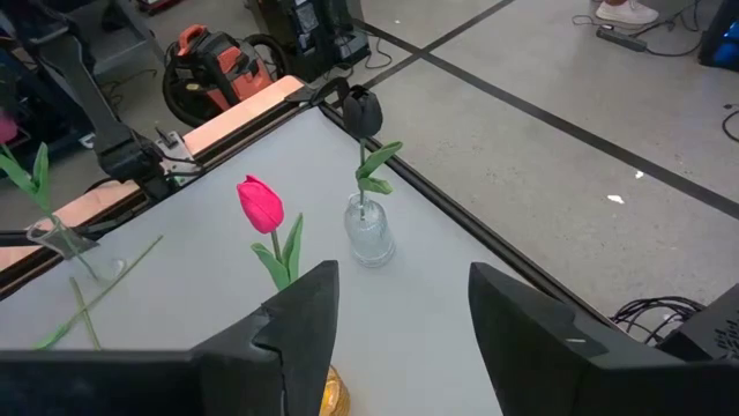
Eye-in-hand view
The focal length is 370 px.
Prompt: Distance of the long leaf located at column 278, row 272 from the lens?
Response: 30.5 centimetres

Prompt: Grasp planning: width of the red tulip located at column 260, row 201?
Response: 2.6 centimetres

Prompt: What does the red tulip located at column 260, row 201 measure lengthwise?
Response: 4.5 centimetres

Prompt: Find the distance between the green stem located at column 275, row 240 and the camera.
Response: 30.5 centimetres

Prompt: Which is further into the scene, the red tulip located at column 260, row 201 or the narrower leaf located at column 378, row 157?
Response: The narrower leaf

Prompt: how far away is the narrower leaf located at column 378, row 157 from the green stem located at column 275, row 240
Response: 13.5 centimetres

